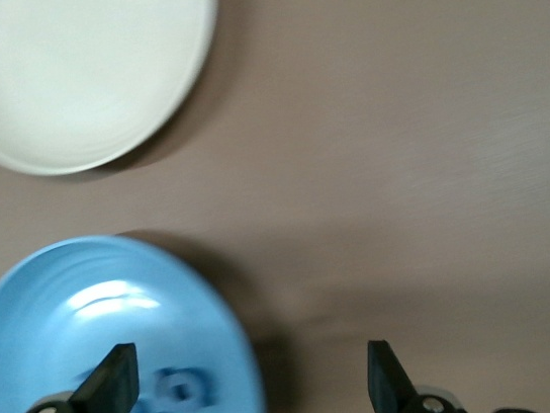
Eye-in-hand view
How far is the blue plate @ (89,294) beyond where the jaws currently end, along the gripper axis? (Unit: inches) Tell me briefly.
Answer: Close to 3.5 in.
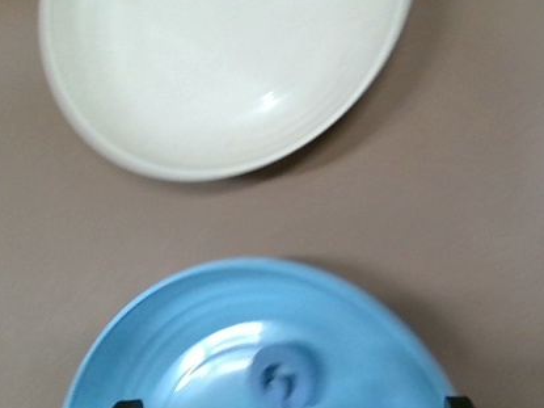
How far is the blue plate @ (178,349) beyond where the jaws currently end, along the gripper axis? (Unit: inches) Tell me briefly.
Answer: Close to 3.1 in.
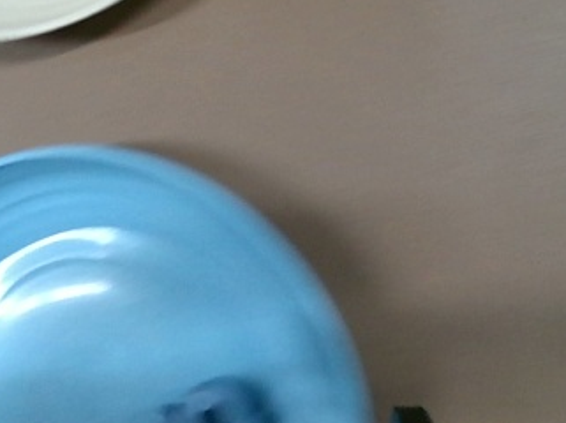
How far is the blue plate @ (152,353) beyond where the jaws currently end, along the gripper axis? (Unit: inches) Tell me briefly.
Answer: Close to 3.3 in.
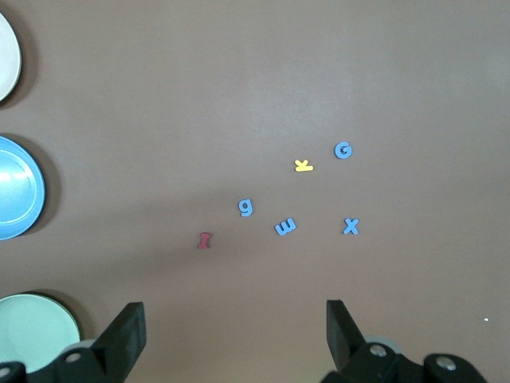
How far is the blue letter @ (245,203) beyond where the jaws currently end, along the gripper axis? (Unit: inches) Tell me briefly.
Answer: Close to 17.3 in.
